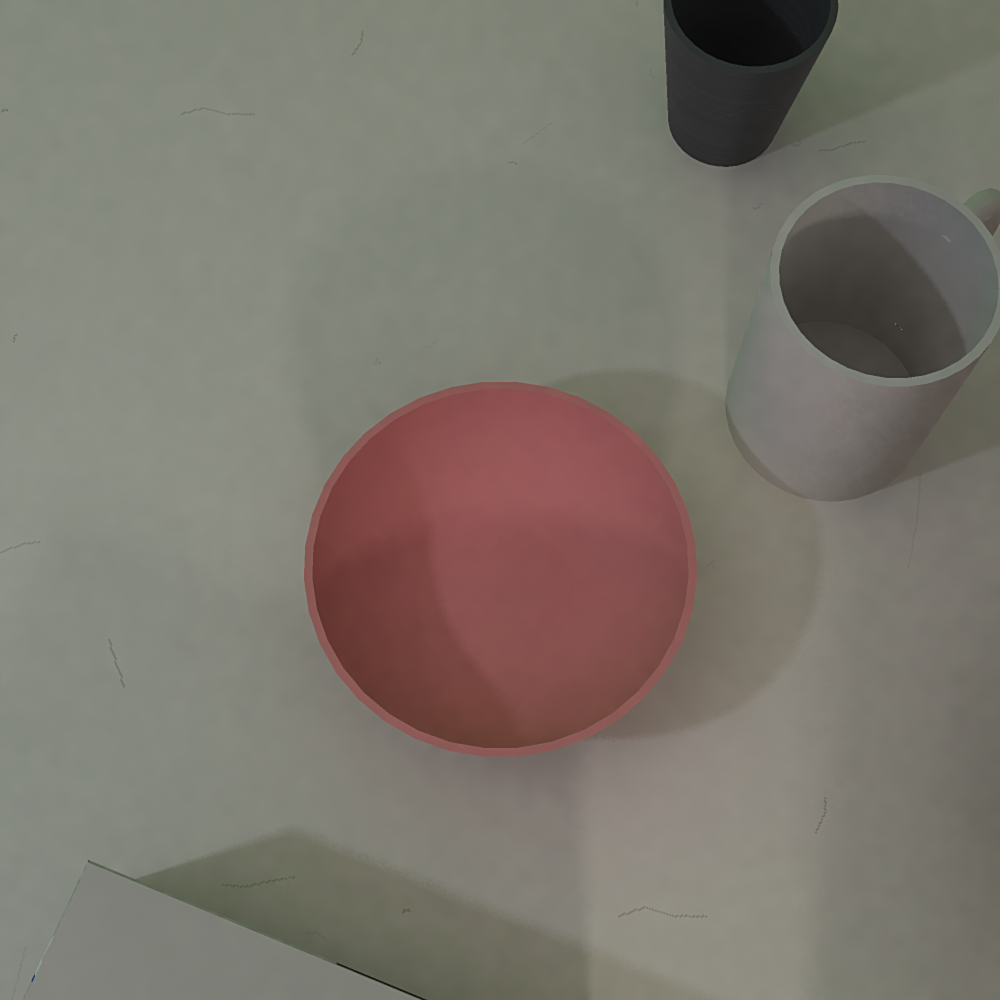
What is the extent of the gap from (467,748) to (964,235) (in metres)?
0.244

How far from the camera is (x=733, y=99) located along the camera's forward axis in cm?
60.5

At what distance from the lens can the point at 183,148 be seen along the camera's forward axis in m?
0.666

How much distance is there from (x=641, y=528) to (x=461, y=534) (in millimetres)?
70

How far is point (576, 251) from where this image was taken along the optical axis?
64.9cm

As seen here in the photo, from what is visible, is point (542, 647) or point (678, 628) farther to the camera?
point (542, 647)

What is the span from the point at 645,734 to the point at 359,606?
11.6 cm

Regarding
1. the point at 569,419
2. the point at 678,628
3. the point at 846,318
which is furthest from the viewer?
the point at 846,318

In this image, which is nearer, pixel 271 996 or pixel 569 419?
pixel 271 996

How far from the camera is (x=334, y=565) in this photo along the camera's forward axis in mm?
574

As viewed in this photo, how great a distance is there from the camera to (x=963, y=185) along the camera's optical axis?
660 mm

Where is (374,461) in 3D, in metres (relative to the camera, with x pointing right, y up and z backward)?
(-0.047, 0.014, -0.583)

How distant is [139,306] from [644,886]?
12.03 inches

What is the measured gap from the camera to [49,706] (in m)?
0.585

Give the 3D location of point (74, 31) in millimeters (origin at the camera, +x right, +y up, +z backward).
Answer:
(-186, 205, -686)

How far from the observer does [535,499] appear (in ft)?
1.989

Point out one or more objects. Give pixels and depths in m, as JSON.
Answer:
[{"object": "cup", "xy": [733, 96], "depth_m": 0.602}, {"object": "mug", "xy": [870, 313], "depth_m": 0.618}]

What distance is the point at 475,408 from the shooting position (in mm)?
589
